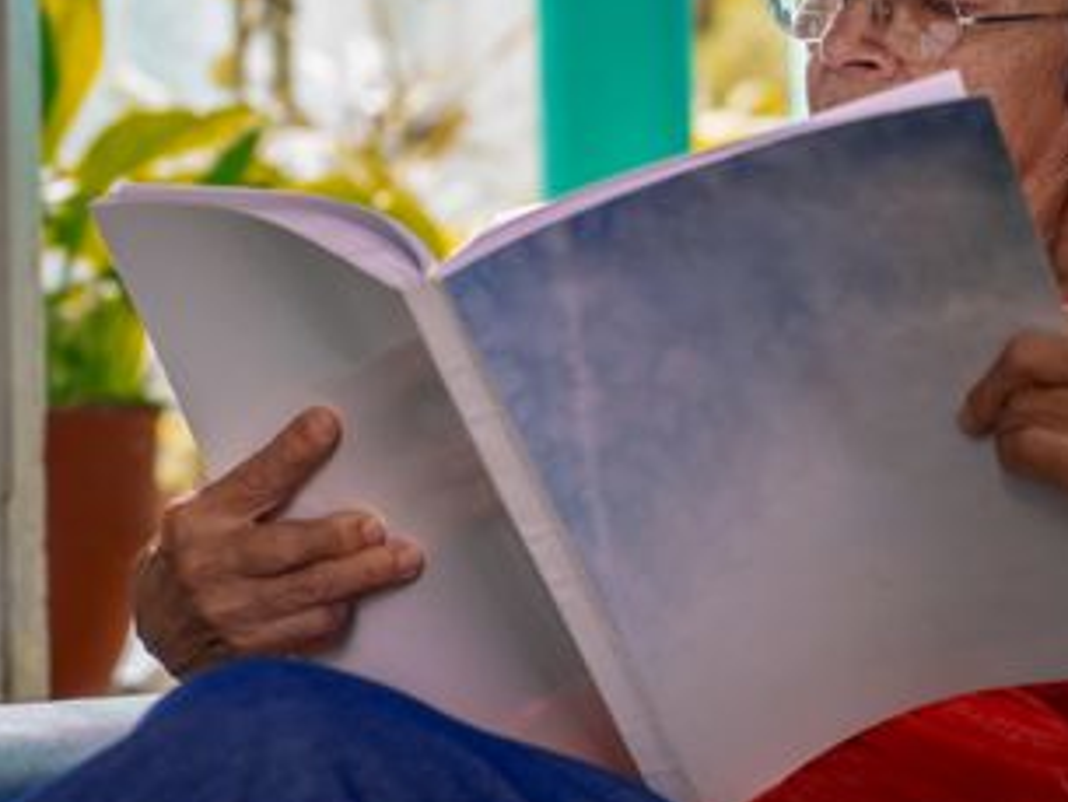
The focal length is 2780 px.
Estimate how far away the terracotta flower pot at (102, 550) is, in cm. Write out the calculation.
Edges: (102, 402), (102, 694)
True span ≈ 36.6 cm
Apparent span = 694 - 402 = 292 px
Depth = focal length · true span / apparent span = 2780 · 36.6 / 292 = 348.5 cm
